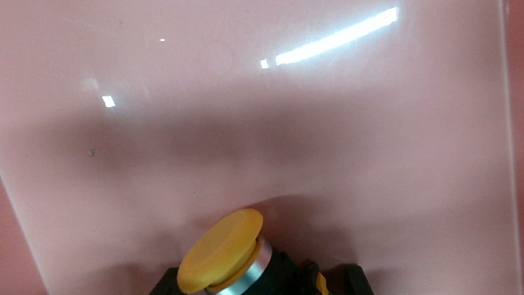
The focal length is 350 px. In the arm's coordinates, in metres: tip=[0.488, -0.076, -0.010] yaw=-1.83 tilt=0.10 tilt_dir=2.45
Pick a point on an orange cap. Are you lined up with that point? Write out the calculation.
Orange cap: at (224, 250)
Going straight down, the gripper lands at: (265, 279)
Error right in the image ≈ -0.011 m
Error up in the image ≈ 0.033 m
Image right, in the arm's axes = (cos(yaw), sin(yaw)) = (cos(-1.83), sin(-1.83)) = (-0.256, -0.967)
Image up, in the arm's axes = (-sin(yaw), cos(yaw)) = (0.967, -0.256)
Move = error right · image right + error up · image up = -0.011 · (-0.256, -0.967) + 0.033 · (0.967, -0.256) = (0.035, 0.002) m
New position = tip + move = (0.488, -0.076) + (0.035, 0.002) = (0.523, -0.074) m
Distance to move = √(0.035² + 0.002²) = 0.035 m
Lined up (within 0.02 m)? 0.035 ≥ 0.02, so no
